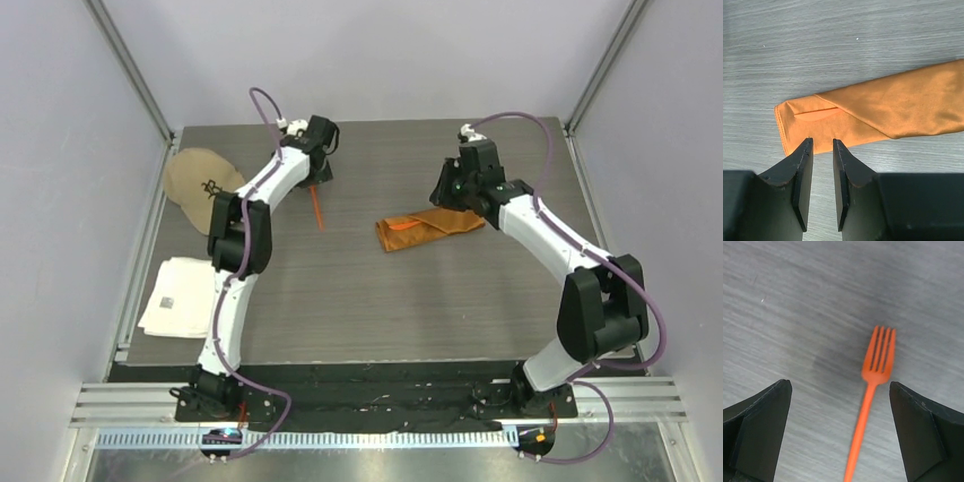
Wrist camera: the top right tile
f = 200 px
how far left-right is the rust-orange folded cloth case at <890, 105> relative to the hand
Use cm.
right 8.2
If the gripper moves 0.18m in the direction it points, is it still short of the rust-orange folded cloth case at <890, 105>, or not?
No
